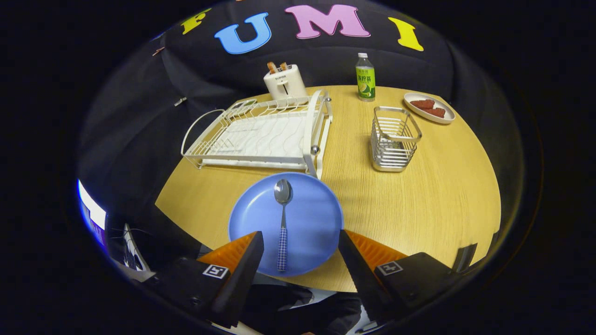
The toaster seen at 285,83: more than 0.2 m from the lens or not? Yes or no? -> Yes.
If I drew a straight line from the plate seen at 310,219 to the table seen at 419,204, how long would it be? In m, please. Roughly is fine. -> Estimated: 0.19 m.
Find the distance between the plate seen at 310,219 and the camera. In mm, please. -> That's 222 mm.
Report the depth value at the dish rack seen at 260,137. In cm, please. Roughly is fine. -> Close to 40 cm.
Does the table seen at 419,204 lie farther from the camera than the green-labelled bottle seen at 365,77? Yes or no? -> No.
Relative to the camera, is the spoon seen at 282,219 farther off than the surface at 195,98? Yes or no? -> No.
